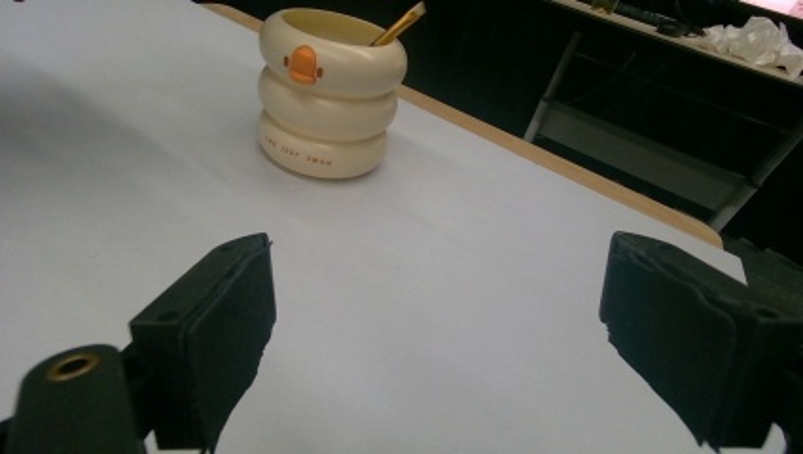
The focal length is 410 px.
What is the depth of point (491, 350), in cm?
22.2
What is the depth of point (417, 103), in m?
0.52
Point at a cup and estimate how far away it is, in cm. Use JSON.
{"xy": [332, 76], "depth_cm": 25.5}
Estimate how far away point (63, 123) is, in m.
0.29
